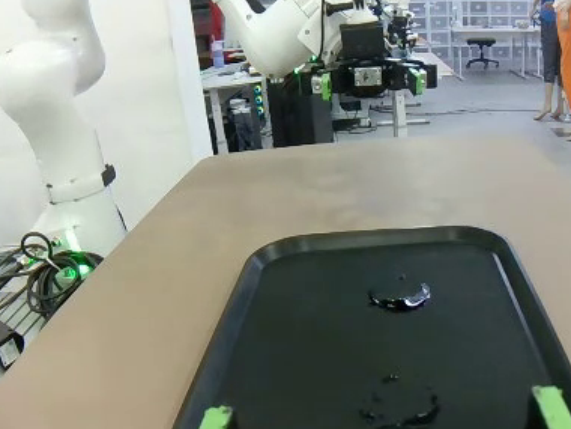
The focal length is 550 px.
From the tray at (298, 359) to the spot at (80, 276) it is 53.9 centimetres.
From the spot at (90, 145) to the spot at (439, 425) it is 72.7 centimetres.
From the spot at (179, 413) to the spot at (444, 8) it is 577.3 centimetres.
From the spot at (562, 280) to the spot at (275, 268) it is 27.0 centimetres.
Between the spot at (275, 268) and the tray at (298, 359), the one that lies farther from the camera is the spot at (275, 268).
